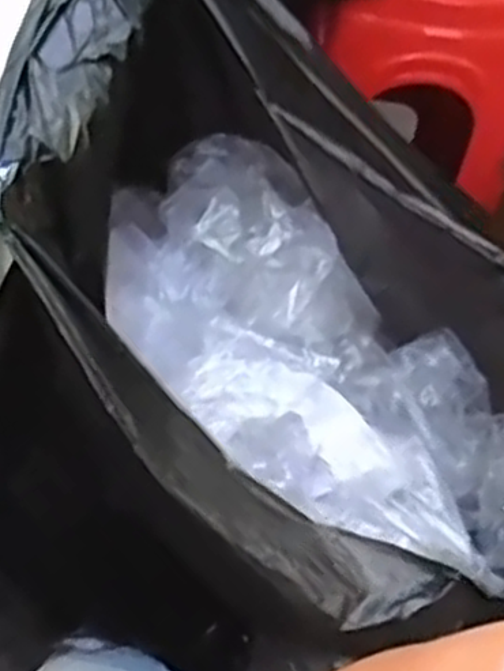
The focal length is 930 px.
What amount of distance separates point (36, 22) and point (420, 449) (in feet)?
1.43

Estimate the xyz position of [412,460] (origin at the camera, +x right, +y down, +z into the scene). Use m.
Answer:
(0.127, 0.102, 0.768)

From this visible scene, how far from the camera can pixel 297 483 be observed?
29.47 inches

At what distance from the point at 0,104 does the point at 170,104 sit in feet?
1.20

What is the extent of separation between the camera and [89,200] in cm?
63.1

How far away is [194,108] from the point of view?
0.95 m

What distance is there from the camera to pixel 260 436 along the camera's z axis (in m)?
0.74

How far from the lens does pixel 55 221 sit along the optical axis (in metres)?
0.61

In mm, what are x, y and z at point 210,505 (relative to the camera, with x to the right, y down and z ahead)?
(-28, 113, 612)

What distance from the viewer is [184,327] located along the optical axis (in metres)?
0.79

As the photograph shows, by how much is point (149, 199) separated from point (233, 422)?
318 millimetres

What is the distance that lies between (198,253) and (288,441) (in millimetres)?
177

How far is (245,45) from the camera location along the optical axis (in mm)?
776

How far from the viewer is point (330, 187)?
0.81m

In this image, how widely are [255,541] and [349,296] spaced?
325 mm

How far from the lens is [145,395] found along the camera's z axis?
0.61m

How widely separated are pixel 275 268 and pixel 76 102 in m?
0.26

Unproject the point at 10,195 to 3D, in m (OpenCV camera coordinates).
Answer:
(-0.150, -0.087, 0.573)
